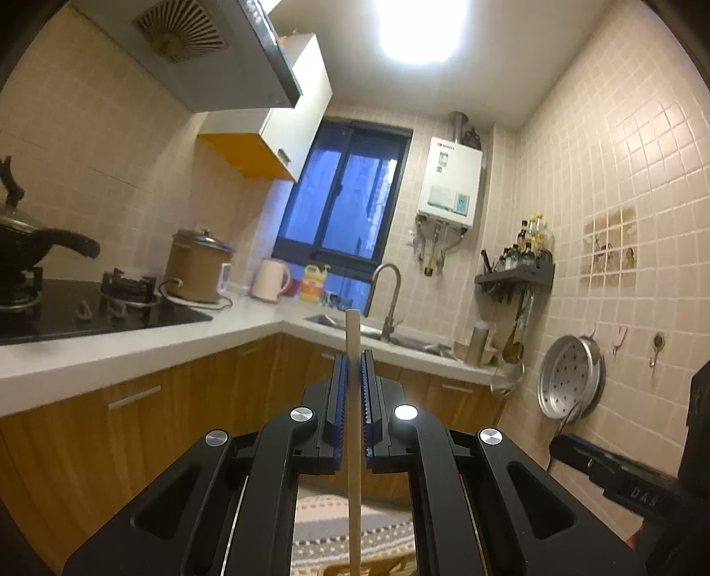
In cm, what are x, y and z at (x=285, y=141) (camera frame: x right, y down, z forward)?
(-33.2, -72.9, 112.3)

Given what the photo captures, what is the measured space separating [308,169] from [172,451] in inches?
72.99

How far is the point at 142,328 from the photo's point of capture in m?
0.445

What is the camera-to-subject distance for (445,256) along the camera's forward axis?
1.598m

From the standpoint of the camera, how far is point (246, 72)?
0.604 meters

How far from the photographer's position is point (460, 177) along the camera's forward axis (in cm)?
146.7

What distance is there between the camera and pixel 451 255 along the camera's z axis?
1.593 meters

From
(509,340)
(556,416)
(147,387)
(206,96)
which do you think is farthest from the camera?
(509,340)

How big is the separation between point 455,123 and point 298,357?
1.771 metres

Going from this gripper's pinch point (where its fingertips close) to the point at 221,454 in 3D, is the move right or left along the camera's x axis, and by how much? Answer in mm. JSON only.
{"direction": "left", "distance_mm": 36}

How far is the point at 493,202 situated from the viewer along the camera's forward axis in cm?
143.3

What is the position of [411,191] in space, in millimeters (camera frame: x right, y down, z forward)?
(361, -659, 1632)

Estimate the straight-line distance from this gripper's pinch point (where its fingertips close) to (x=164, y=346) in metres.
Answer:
0.469

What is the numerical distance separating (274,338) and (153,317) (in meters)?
0.560

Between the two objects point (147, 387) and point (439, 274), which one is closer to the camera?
point (147, 387)

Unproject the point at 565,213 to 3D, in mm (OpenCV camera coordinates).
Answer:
(877, -338, 852)

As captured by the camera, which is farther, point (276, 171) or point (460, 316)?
point (460, 316)

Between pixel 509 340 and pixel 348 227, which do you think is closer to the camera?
pixel 509 340

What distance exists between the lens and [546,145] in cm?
100.8

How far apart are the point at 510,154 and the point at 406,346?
141.5 cm

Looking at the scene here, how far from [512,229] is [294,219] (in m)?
1.411

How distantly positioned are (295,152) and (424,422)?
4.824 ft

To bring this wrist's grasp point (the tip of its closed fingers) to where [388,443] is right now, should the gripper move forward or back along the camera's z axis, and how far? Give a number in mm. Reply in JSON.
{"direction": "back", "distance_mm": 58}

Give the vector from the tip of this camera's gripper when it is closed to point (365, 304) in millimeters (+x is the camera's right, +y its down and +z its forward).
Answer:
(65, 30, 1576)

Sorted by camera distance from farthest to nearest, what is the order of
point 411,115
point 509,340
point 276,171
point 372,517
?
point 411,115 → point 276,171 → point 509,340 → point 372,517

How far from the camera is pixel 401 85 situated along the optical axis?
4.532 feet

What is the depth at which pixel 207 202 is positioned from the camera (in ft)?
3.929
